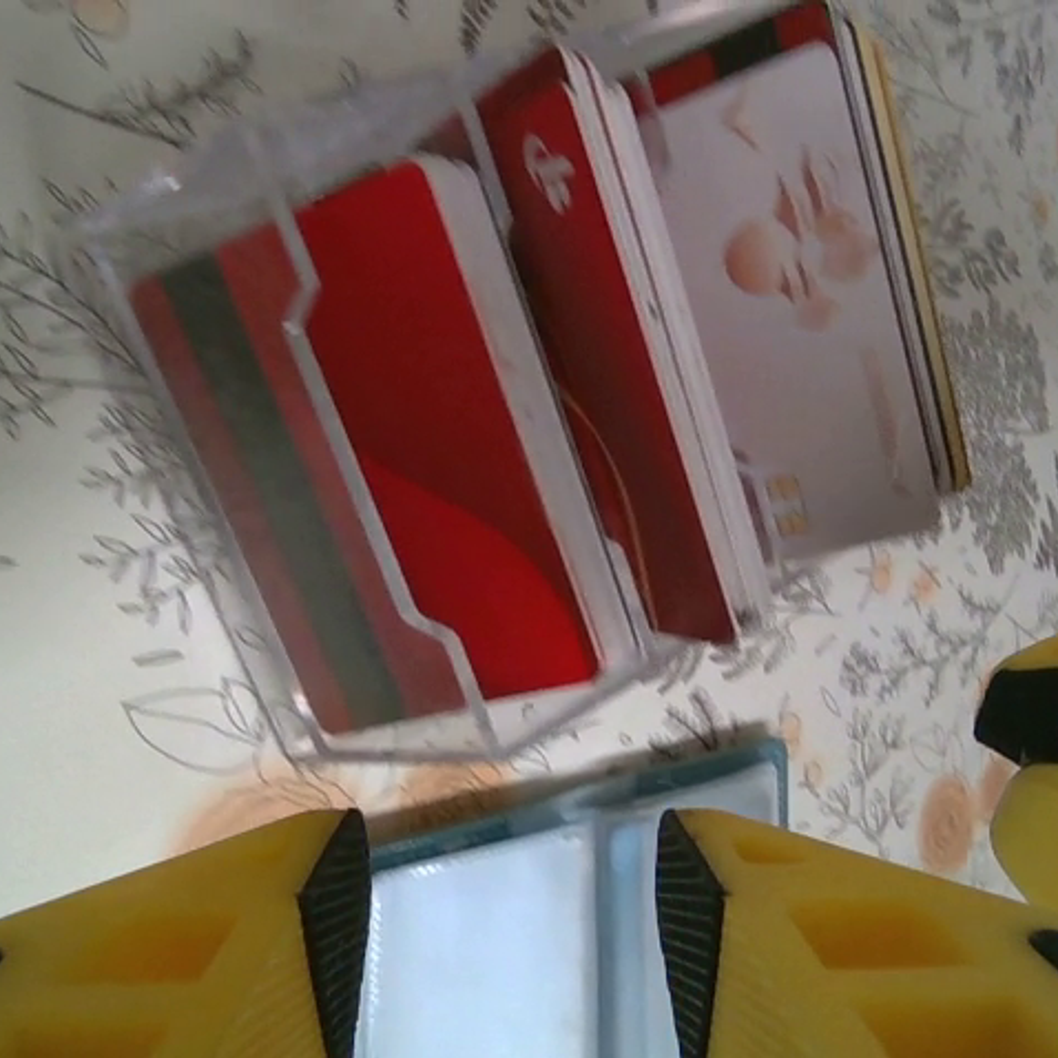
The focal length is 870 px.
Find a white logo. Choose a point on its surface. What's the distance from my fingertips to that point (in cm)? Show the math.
Where the fingertips would meet: at (513, 848), depth ≈ 9.4 cm
White logo: at (550, 171), depth ≈ 12.1 cm
Ahead = object depth - fingertip depth = 12.1 - 9.4 = 2.7 cm
Right of the fingertips ≈ 0.6 cm
Down from the fingertips ≈ -8.5 cm
Distance = sqrt(ahead^2 + right^2 + down^2) = sqrt(2.7^2 + 0.6^2 + (-8.5)^2) = 8.9 cm
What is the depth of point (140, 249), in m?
0.14
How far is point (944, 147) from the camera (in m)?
0.31
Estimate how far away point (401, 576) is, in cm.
13.9
